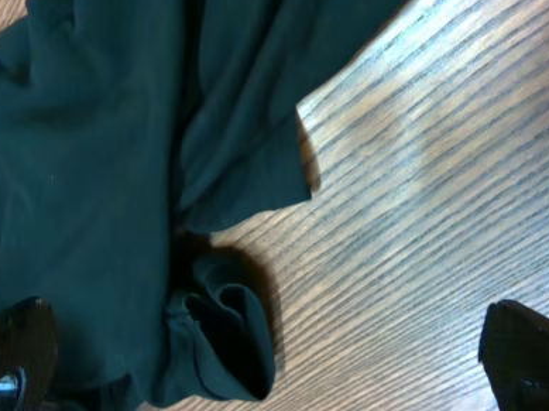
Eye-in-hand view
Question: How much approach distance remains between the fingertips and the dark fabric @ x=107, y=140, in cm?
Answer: approximately 14 cm

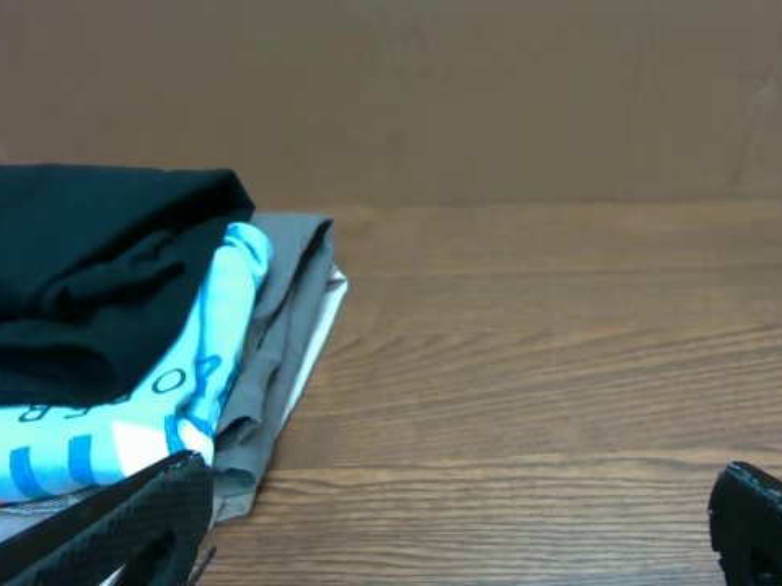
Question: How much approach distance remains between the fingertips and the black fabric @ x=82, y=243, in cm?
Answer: approximately 18 cm

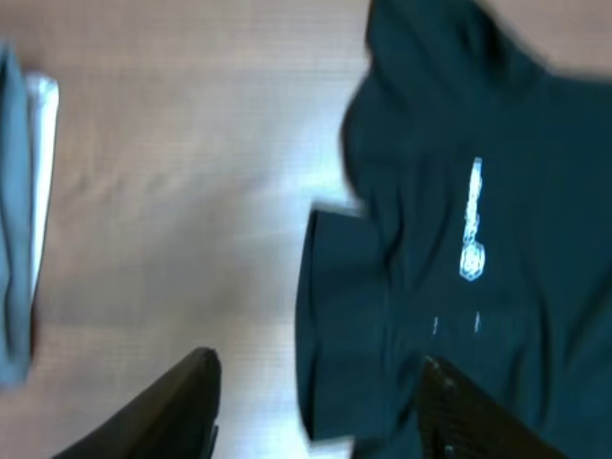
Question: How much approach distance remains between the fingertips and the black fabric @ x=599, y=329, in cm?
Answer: approximately 25 cm

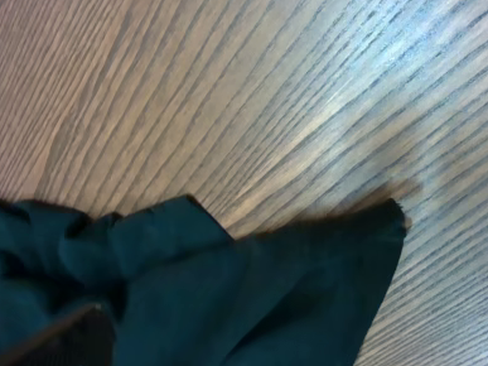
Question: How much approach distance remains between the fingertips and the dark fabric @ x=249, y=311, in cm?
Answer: approximately 11 cm

